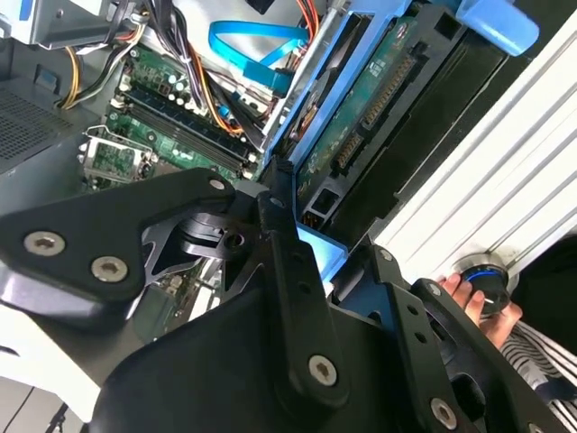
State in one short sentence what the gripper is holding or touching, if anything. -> The gripper's fingertips are up against the blue frame inside the computer case, with no loose object clearly held.
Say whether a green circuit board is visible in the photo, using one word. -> Yes
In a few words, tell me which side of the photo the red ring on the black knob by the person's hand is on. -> Right side, but the ring is blue.
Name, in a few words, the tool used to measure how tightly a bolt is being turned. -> A torque wrench
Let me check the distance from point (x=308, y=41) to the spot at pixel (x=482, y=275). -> 35.4 centimetres
